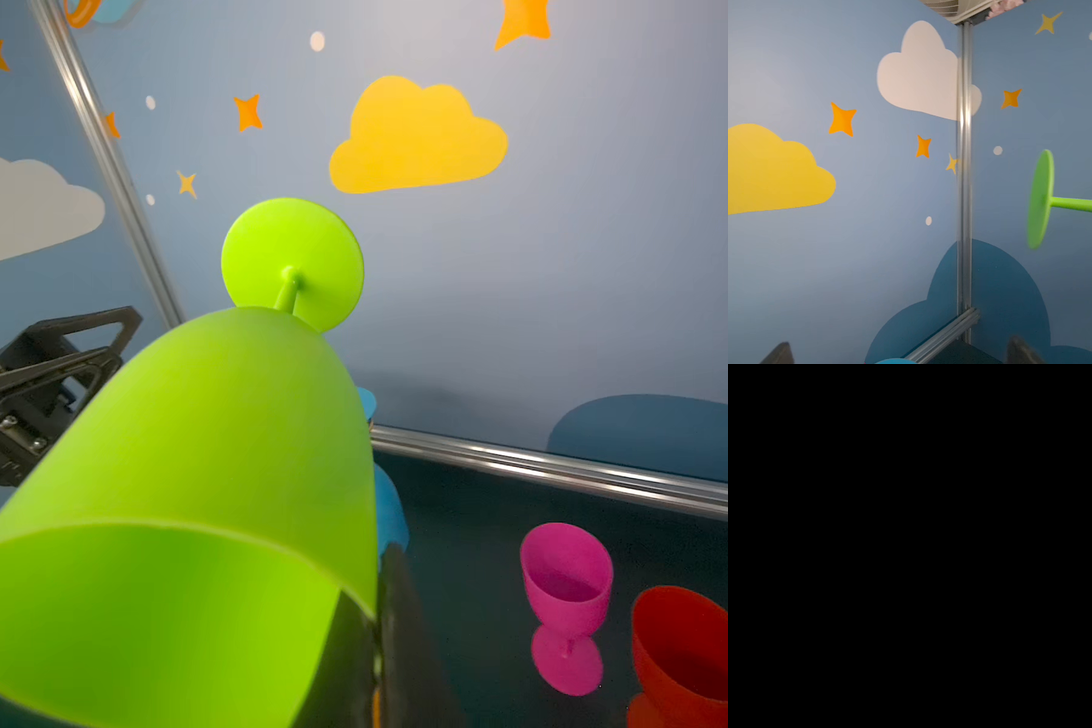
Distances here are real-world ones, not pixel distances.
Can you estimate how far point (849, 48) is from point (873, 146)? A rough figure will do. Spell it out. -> seven inches
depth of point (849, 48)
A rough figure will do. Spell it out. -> twenty inches
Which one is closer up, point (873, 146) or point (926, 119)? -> point (873, 146)
